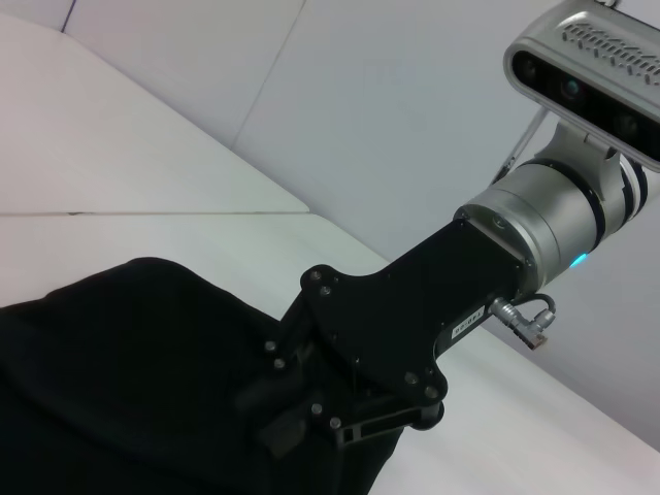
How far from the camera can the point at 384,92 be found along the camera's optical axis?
35.52 inches

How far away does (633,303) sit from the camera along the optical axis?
2.653ft

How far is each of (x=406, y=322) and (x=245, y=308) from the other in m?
0.22

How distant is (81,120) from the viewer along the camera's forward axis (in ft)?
2.43

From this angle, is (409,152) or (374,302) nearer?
(374,302)

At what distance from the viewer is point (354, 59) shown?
916 millimetres

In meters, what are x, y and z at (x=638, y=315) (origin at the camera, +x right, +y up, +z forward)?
(0.401, -0.081, 0.808)

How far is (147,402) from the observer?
1.090 ft

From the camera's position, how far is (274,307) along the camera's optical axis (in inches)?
22.08

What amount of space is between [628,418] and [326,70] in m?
0.63

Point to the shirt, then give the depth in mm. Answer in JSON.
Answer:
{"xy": [125, 352], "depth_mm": 359}

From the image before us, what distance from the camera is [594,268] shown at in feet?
2.69

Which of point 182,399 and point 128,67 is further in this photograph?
point 128,67

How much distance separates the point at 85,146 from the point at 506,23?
548 mm

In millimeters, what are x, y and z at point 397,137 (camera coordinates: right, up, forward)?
(106, 163, 900)

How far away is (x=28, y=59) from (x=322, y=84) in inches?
15.83

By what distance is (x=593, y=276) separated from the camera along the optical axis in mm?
822

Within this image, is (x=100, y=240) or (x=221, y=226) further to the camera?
(x=221, y=226)
